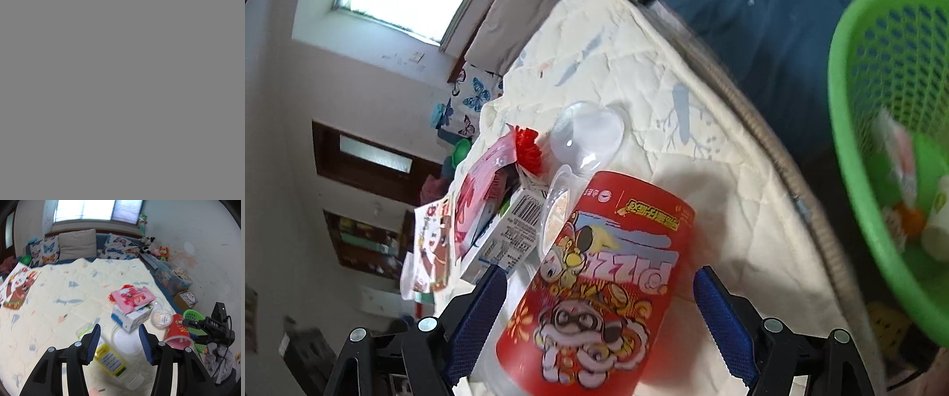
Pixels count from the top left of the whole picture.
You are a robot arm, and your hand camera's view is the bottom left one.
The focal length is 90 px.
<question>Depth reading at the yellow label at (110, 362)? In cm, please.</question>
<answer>13.4</answer>
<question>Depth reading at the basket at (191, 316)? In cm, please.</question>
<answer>44.6</answer>
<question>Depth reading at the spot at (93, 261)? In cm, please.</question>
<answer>125.4</answer>
